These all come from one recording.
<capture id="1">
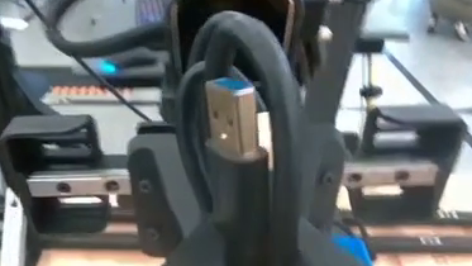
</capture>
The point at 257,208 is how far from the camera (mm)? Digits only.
83
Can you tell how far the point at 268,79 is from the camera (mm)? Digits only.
80
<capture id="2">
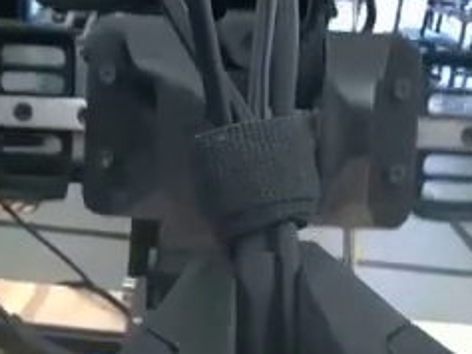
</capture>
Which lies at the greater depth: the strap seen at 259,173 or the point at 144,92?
point at 144,92
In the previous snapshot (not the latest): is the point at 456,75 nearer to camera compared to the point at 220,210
Nope.
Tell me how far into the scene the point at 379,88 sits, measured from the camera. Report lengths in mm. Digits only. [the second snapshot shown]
186
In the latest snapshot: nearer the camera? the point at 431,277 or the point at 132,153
point at 132,153
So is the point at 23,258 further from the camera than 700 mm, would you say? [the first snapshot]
Nope.
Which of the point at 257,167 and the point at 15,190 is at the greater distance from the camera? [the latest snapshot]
point at 15,190
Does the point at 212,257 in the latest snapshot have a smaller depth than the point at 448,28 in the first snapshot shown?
Yep.
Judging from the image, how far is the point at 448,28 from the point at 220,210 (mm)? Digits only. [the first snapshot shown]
4834
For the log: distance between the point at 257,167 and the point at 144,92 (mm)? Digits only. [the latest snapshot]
81
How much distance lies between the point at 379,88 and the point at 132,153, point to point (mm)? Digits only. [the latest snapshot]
72
